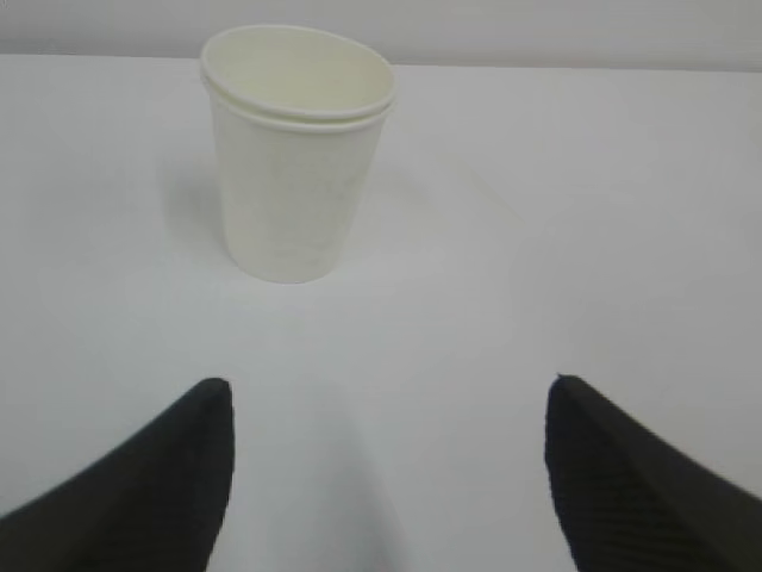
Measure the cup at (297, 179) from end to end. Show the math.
Physical size ≈ 10.5 cm
Endpoints: (297, 28), (297, 281)
Size in the image = 281 − 28 = 253 px
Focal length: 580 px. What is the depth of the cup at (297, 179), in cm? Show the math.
Distance = focal length × physical size / size in the image = 580 × 10.5 / 253 = 24.1 cm
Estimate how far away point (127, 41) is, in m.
0.399
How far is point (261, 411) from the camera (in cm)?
20.7
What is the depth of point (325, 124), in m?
0.201
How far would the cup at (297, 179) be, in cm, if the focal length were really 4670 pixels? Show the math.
Distance = focal length × physical size / size in the image = 4670 × 10.5 / 253 = 193.8 cm
